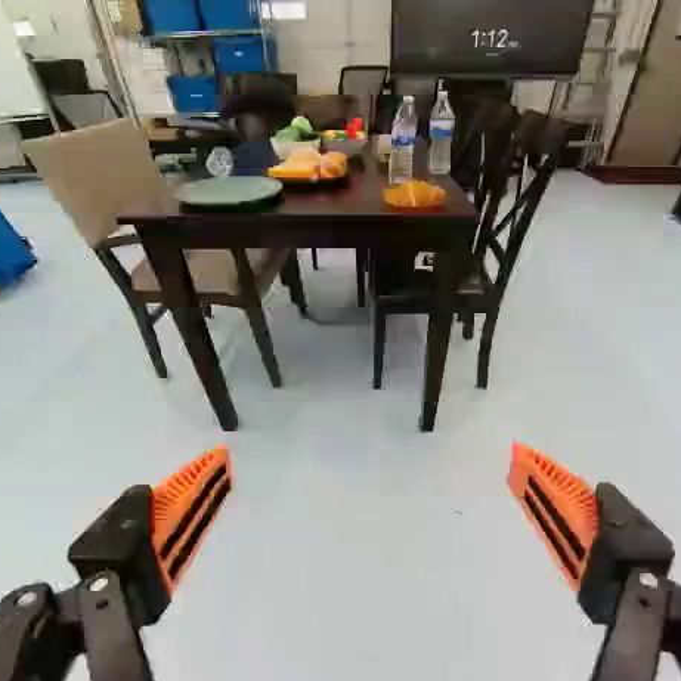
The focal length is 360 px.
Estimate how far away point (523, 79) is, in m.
2.967
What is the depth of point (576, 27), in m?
2.719
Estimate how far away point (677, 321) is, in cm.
173.9
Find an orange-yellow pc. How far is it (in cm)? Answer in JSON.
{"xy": [414, 191], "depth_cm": 76.0}
